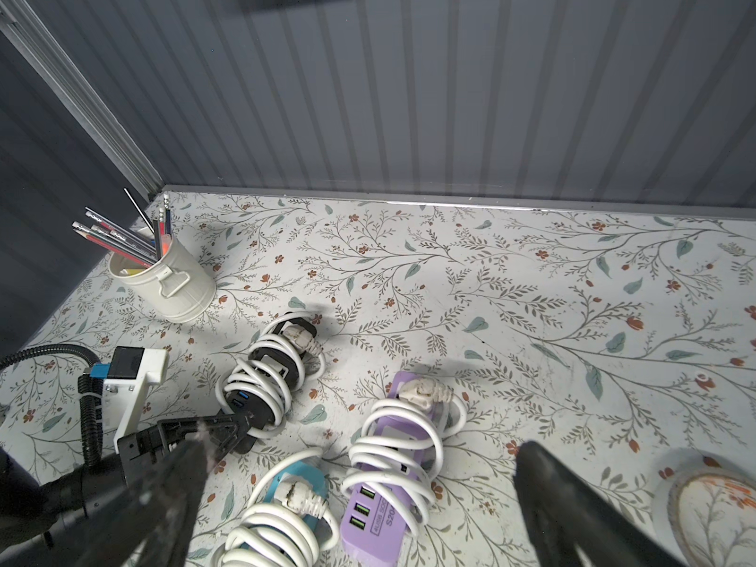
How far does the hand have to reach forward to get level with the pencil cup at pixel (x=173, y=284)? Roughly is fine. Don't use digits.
Thirty-three centimetres
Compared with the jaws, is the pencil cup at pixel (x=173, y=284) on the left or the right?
Left
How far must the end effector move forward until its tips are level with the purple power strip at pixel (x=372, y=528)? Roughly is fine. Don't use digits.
Eight centimetres
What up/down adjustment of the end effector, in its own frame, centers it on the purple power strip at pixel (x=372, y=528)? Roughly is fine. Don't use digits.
Nineteen centimetres down
